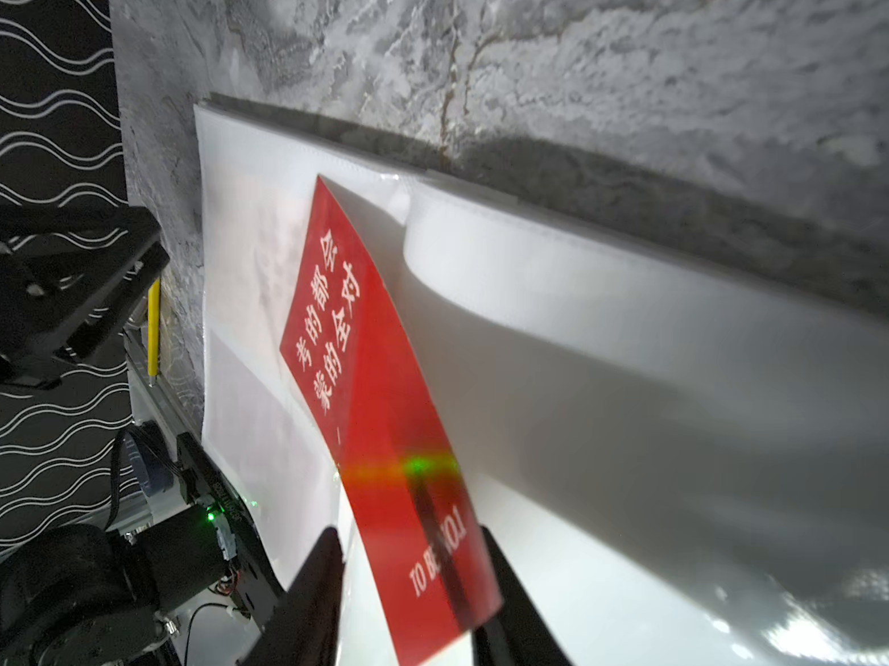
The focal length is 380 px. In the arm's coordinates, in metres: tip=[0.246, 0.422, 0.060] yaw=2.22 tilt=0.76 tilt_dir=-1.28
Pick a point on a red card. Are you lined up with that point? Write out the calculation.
Red card: at (345, 346)
Where the gripper would land if it went straight down: (483, 485)
Error right in the image ≈ -0.053 m
Error up in the image ≈ 0.035 m
Image right, in the arm's axes = (cos(yaw), sin(yaw)) = (cos(2.22), sin(2.22)) = (-0.605, 0.797)
Image up, in the arm's axes = (-sin(yaw), cos(yaw)) = (-0.797, -0.605)
Move = error right × image right + error up × image up = -0.053 × (-0.605, 0.797) + 0.035 × (-0.797, -0.605) = (0.004, -0.063) m
Goal = tip + move = (0.246, 0.422) + (0.004, -0.063) = (0.250, 0.359) m
Distance to move = √(0.004² + (-0.063)²) = 0.063 m
Lined up (within 0.02 m)? 0.063 ≥ 0.02, so no
